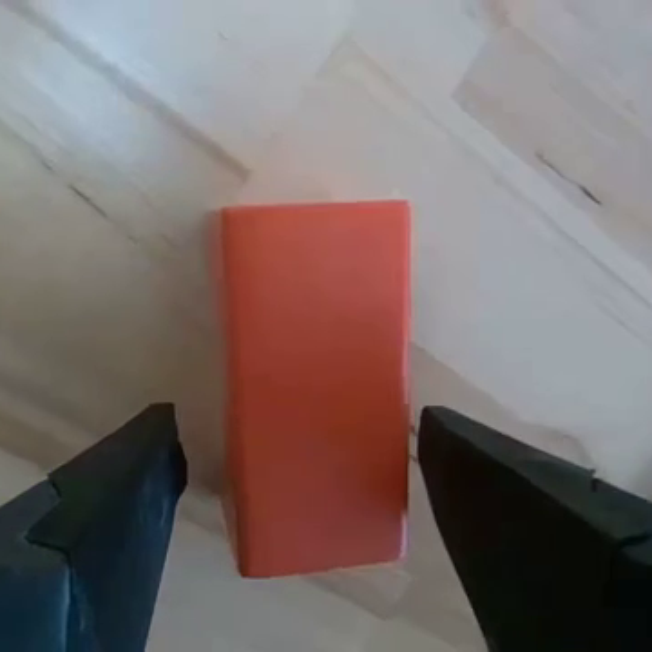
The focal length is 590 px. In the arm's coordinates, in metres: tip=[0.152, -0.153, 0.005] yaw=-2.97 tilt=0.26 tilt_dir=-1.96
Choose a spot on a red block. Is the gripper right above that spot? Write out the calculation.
Red block: pixel (317, 383)
Where the gripper would land: (309, 426)
Gap right in the picture ≈ -0.001 m
Gap up in the picture ≈ 0.011 m
Picture right, in the arm's axes = (cos(yaw), sin(yaw)) = (cos(-2.97), sin(-2.97)) = (-0.985, -0.171)
Picture up, in the arm's axes = (-sin(yaw), cos(yaw)) = (0.171, -0.985)
Move = gap right * picture right + gap up * picture up = -0.001 * (-0.985, -0.171) + 0.011 * (0.171, -0.985) = (0.003, -0.011) m
New position = tip + move = (0.152, -0.153) + (0.003, -0.011) = (0.155, -0.164) m
Distance to move = sqrt(0.003^2 + (-0.011)^2) = 0.011 m
Lined up (within 0.02 m)? 0.011 < 0.02, so yes
